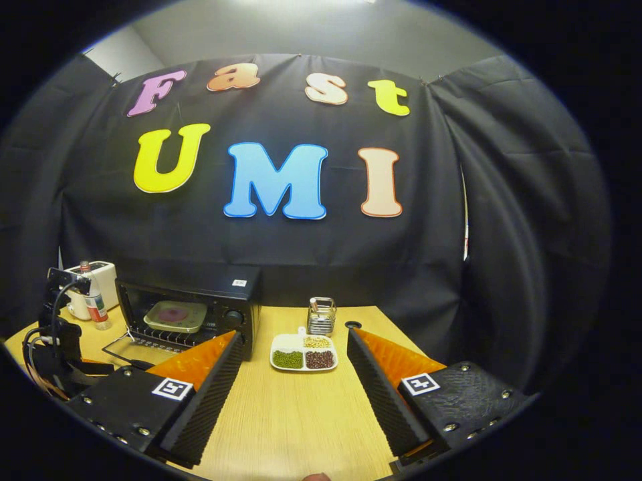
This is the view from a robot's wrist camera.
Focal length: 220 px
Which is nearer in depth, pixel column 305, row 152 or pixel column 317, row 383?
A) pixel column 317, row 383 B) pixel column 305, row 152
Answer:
A
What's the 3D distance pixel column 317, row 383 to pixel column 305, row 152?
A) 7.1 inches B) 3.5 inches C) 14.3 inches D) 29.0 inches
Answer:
D
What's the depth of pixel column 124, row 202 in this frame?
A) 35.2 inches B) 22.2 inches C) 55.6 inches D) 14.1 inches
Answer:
B
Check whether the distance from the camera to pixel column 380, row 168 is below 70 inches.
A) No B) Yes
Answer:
B
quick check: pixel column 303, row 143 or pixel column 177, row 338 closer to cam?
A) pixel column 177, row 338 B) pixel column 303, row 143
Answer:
A
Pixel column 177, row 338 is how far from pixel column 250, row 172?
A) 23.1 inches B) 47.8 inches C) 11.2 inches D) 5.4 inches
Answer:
A
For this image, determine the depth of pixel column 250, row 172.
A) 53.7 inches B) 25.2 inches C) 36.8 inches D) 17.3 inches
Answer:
B
